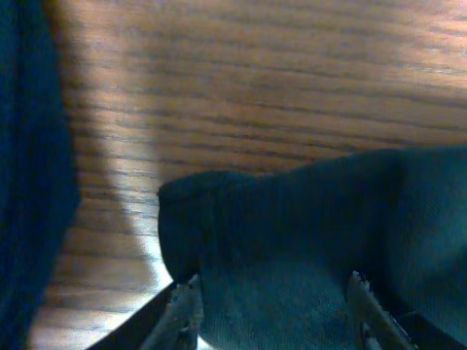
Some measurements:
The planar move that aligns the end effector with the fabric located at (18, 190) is 7.0 cm to the left and 3.1 cm up.
